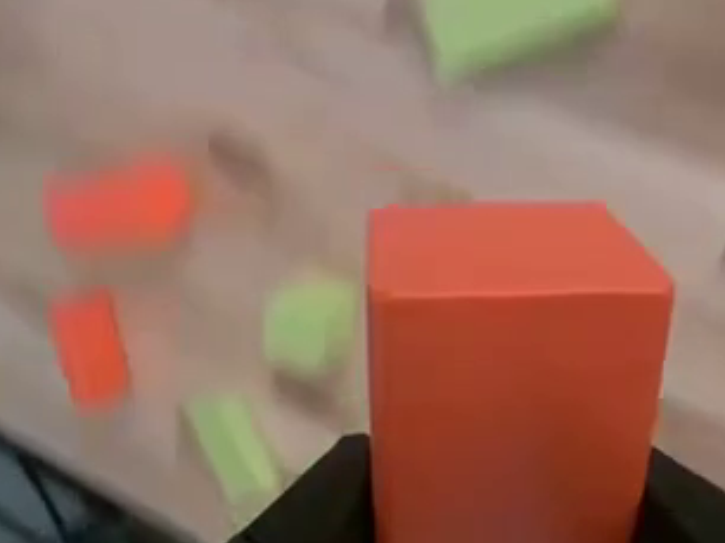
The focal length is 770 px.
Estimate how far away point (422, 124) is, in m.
0.297
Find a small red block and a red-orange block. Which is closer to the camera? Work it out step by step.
Small red block: pixel (122, 209), depth ≈ 34.6 cm
Red-orange block: pixel (517, 288), depth ≈ 7.5 cm
Compare the depths: 7.5 < 34.6
Closer: red-orange block
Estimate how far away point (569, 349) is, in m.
0.077
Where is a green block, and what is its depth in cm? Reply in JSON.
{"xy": [510, 8], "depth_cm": 25.1}
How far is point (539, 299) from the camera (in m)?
0.075
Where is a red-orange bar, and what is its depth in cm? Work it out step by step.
Position in the image: (84, 323)
Edge pixels: (76, 294), (104, 405)
Apparent size = sqrt((104 - 76)^2 + (405 - 294)^2) = 114 px
Physical size ≈ 6.2 cm
Distance from the camera = focal length * physical size / apparent size = 770 * 6.2 / 114 = 41.9 cm
